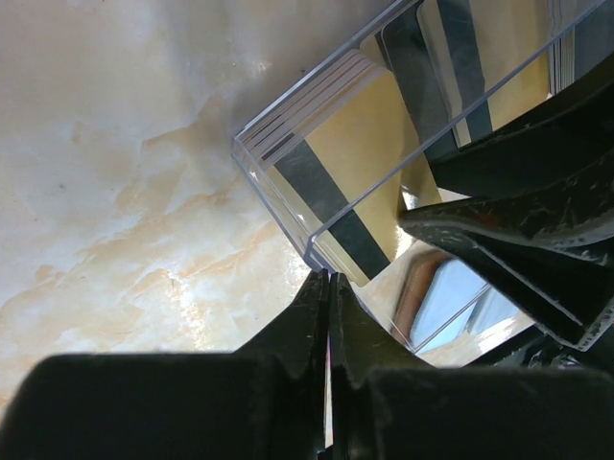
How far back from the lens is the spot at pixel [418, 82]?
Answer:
154 mm
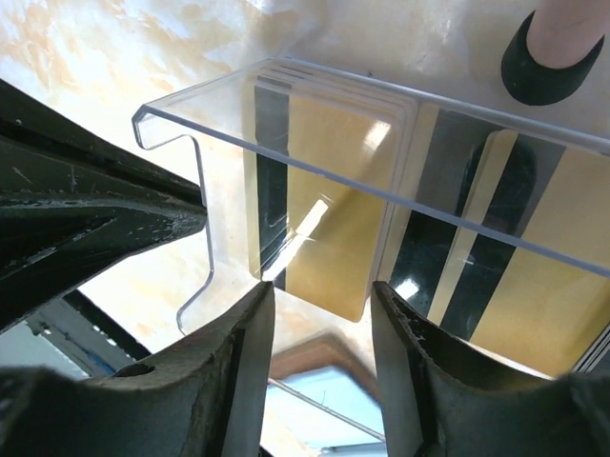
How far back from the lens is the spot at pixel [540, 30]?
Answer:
78 mm
